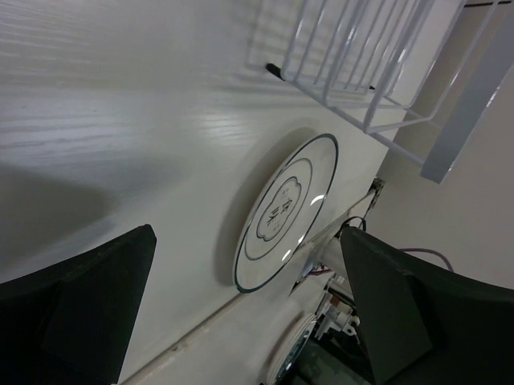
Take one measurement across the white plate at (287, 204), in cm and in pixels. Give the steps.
Physical size ≈ 17.6 cm
Edges: (241, 290), (328, 134)
Size in pixels = √((328 - 241)² + (290 - 134)²) = 179 px
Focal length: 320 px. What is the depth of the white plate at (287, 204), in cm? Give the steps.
Distance = focal length · physical size / size in pixels = 320 · 17.6 / 179 = 31.5 cm
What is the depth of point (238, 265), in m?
0.280
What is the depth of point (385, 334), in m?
0.097
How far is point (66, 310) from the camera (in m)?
0.081
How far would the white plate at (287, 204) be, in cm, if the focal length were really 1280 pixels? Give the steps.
Distance = focal length · physical size / size in pixels = 1280 · 17.6 / 179 = 125.9 cm
